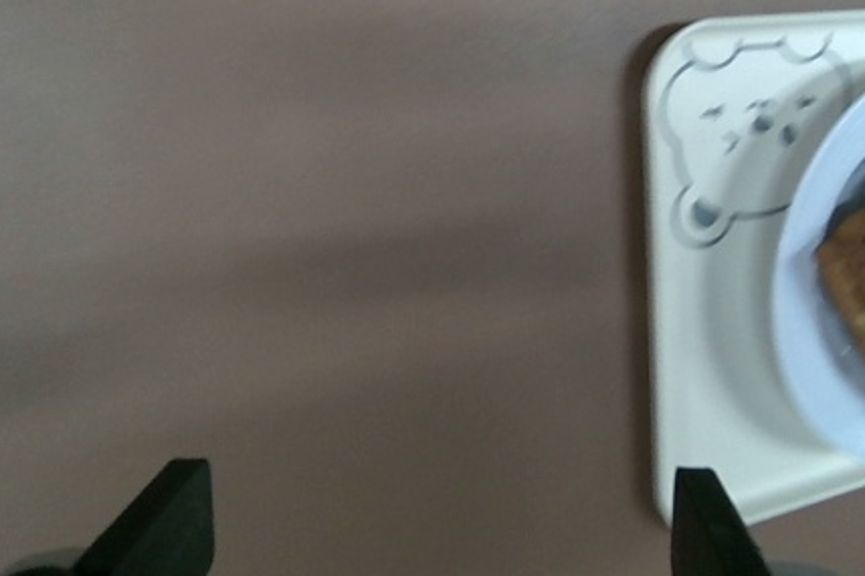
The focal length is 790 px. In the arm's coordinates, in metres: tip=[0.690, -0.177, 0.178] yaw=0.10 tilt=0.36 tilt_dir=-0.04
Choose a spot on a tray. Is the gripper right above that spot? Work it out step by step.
Tray: pixel (744, 93)
Where the gripper would land: (322, 307)
Offset right in the image ≈ 0.211 m
Offset up in the image ≈ 0.087 m
Image right, in the arm's axes = (cos(yaw), sin(yaw)) = (cos(0.10), sin(0.10)) = (0.995, 0.100)
Image up, in the arm's axes = (-sin(yaw), cos(yaw)) = (-0.100, 0.995)
Move = offset right * image right + offset up * image up = 0.211 * (0.995, 0.100) + 0.087 * (-0.100, 0.995) = (0.201, 0.108) m
Goal = tip + move = (0.690, -0.177) + (0.201, 0.108) = (0.891, -0.069) m
Distance to move = sqrt(0.201^2 + 0.108^2) = 0.228 m
Lined up (within 0.02 m)? 0.228 >= 0.02, so no
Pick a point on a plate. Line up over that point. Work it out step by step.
Plate: pixel (831, 380)
Where the gripper would land: (322, 307)
Offset right in the image ≈ 0.249 m
Offset up in the image ≈ -0.058 m
Image right, in the arm's axes = (cos(yaw), sin(yaw)) = (cos(0.10), sin(0.10)) = (0.995, 0.100)
Image up, in the arm's axes = (-sin(yaw), cos(yaw)) = (-0.100, 0.995)
Move = offset right * image right + offset up * image up = 0.249 * (0.995, 0.100) + (-0.058) * (-0.100, 0.995) = (0.254, -0.033) m
Goal = tip + move = (0.690, -0.177) + (0.254, -0.033) = (0.944, -0.210) m
Distance to move = sqrt(0.254^2 + (-0.033)^2) = 0.256 m
Lined up to begin with (within 0.02 m)? 0.256 >= 0.02, so no
